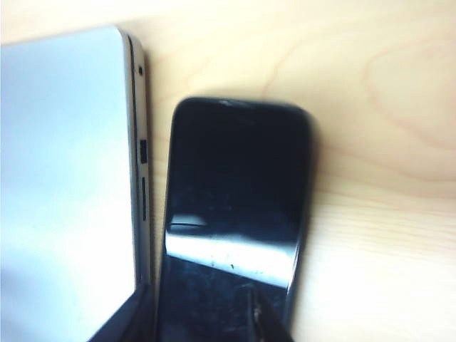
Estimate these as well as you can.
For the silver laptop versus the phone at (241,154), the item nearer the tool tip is the phone.
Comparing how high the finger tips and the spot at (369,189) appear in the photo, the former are lower.
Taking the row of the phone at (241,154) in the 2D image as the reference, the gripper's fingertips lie below it.
